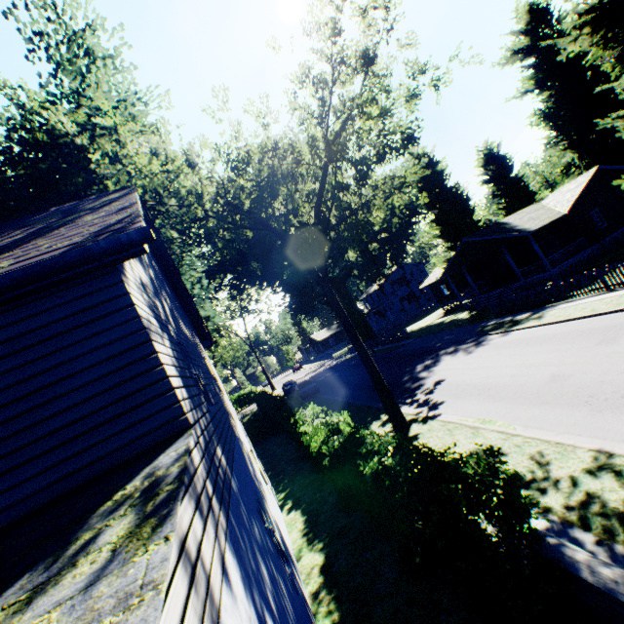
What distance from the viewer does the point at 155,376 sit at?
12.4 ft

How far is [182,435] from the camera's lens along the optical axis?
143 inches

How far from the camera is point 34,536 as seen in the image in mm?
2713

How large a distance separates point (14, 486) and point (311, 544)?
7.38 metres

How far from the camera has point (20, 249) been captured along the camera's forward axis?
4.57 metres

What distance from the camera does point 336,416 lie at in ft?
34.8

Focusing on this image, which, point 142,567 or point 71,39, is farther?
point 71,39

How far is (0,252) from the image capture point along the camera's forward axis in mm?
4773

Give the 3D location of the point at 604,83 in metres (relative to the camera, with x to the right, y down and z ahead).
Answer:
(27.20, -21.30, 29.06)

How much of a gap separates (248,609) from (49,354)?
3.34 meters

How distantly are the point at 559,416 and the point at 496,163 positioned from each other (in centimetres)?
4425

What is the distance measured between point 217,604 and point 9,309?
12.5 ft

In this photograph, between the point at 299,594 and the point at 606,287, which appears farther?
the point at 606,287

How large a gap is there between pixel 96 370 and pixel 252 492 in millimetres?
3915

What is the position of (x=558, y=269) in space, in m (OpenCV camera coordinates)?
(18.97, -3.27, 24.05)

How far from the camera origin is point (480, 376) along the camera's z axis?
13.7 meters

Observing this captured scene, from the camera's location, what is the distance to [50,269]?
3.42 m

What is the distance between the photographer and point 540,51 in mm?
32281

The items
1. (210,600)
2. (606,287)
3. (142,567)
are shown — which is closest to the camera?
(142,567)

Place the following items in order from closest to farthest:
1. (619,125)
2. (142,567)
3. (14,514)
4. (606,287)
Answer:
1. (142,567)
2. (14,514)
3. (619,125)
4. (606,287)

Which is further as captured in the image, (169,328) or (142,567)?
(169,328)

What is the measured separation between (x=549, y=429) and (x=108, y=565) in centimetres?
959

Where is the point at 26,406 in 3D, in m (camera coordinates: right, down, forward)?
(-3.15, 1.04, 3.45)
